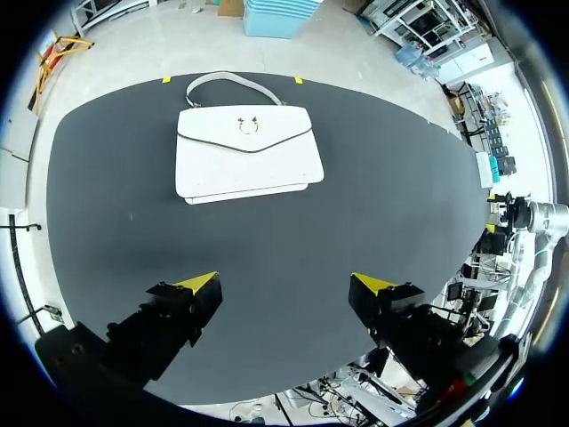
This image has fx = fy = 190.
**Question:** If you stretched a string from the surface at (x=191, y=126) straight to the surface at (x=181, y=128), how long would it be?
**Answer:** 1.4 cm

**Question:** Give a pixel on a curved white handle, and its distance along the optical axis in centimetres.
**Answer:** (x=225, y=76), 26.9 cm

